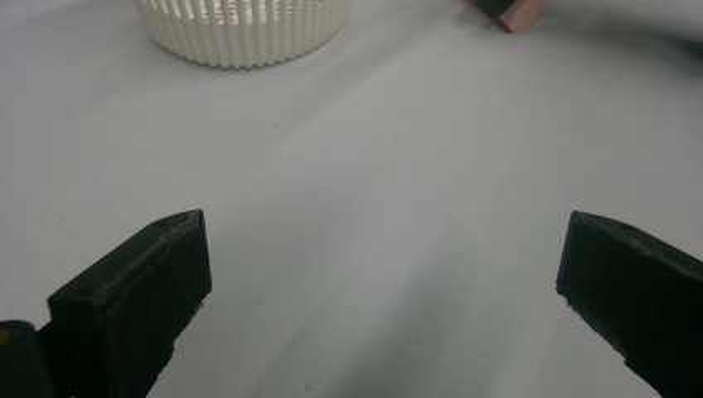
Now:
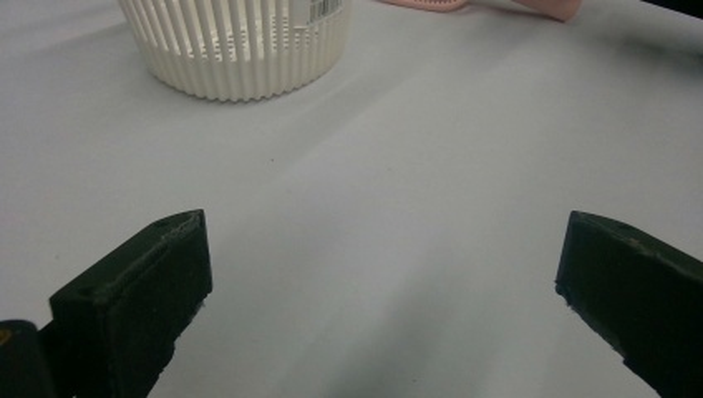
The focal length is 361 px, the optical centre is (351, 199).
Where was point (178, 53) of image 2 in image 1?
[178, 16]
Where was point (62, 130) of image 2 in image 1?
[62, 95]
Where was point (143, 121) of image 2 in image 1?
[144, 88]
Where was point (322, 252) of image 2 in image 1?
[326, 219]
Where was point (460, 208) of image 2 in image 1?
[465, 177]
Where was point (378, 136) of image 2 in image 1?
[383, 105]
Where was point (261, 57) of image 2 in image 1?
[263, 21]
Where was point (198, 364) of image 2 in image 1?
[202, 324]
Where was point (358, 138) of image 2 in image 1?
[363, 107]
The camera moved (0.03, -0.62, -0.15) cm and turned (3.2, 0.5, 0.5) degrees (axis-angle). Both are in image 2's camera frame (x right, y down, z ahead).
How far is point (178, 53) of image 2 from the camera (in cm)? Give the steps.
Same point in image 1: (178, 16)
Lens distortion: small
With the camera's turn undone = (178, 16) rotated by (-3.2, -0.5, -0.5) degrees = (177, 41)
Disparity in y = 41 - 53 = -12 px
Pixels from centre = 41 - 199 = -158 px
Depth = (focal length * move down - pixels from centre * move ahead) / disparity = (361 * (-0.62) - (-158) * (-0.15)) / (-12) = (-223.82 - 23.7) / (-12) = -247.52 / (-12) = 20.6 cm
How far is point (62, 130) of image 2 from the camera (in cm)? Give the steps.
Same point in image 1: (62, 95)
Lens distortion: small
With the camera's turn undone = (62, 95) rotated by (-3.2, -0.5, -0.5) degrees = (60, 118)
Disparity in y = 118 - 130 = -12 px
Pixels from centre = 118 - 199 = -81 px
Depth = (focal length * move down - pixels from centre * move ahead) / disparity = (361 * (-0.62) - (-81) * (-0.15)) / (-12) = (-223.82 - 12.15) / (-12) = -235.97 / (-12) = 19.7 cm
